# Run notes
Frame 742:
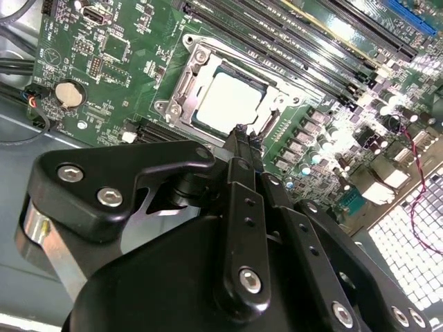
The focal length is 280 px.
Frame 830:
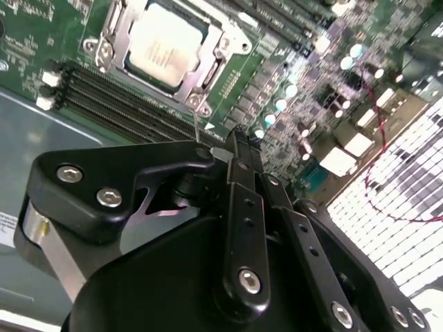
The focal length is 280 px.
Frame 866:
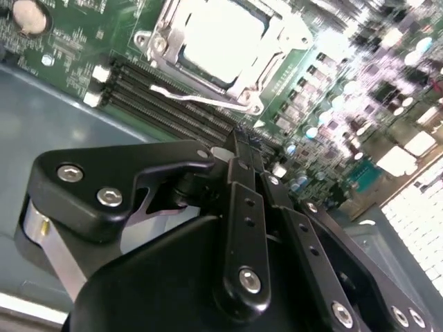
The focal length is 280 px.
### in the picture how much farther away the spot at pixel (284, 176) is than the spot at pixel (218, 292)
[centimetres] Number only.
17.8

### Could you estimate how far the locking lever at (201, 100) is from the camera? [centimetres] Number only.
20.4

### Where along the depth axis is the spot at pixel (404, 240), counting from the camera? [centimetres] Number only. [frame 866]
18.1

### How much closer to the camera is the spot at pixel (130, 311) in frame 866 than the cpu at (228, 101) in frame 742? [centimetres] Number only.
15.9

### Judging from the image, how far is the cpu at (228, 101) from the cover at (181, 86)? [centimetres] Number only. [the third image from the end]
3.7

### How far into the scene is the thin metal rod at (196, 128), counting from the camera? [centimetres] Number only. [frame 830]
22.2

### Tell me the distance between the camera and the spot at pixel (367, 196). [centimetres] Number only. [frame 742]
23.6

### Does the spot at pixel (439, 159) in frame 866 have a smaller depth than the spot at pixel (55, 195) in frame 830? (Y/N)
N

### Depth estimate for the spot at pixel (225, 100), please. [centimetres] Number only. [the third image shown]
20.3

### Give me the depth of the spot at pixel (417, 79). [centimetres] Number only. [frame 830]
18.9

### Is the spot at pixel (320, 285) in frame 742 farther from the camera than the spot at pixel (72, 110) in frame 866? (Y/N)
N

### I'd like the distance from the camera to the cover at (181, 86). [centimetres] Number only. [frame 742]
20.8

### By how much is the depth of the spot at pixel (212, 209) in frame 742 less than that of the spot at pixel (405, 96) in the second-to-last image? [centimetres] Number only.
9.3

